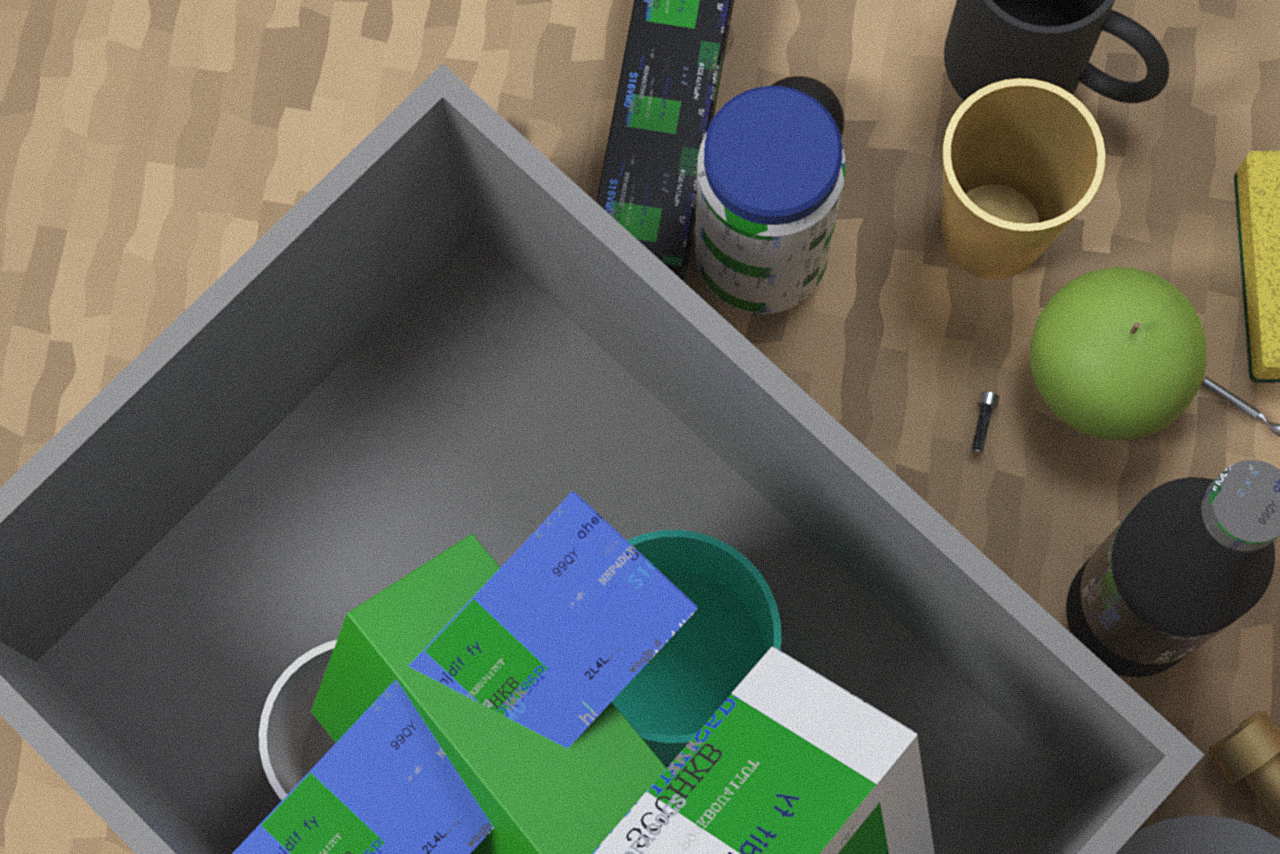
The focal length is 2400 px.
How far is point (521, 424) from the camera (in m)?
1.099
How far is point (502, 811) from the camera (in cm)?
85.5
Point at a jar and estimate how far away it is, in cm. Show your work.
Location: (767, 199)
Edge pixels: (697, 197), (839, 202)
Span in the image = √((839 - 697)² + (202 - 197)²) = 142 px
True span ≈ 5.9 cm
Depth = focal length × true span / span in the image = 2400 × 5.9 / 142 = 99.7 cm
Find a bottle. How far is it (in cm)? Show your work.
Location: (1178, 569)
Edge pixels: (1131, 511), (1243, 614)
Span in the image = √((1243 - 1131)² + (614 - 511)²) = 152 px
True span ≈ 5.8 cm
Depth = focal length × true span / span in the image = 2400 × 5.8 / 152 = 91.6 cm
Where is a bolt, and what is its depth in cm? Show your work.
Location: (984, 419)
Edge pixels: (975, 453), (990, 392)
Span in the image = √((990 - 975)² + (453 - 392)²) = 63 px
True span ≈ 2.9 cm
Depth = focal length × true span / span in the image = 2400 × 2.9 / 63 = 110.5 cm
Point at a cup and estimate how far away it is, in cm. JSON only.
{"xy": [1016, 174], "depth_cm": 110.9}
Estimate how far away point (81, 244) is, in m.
1.126
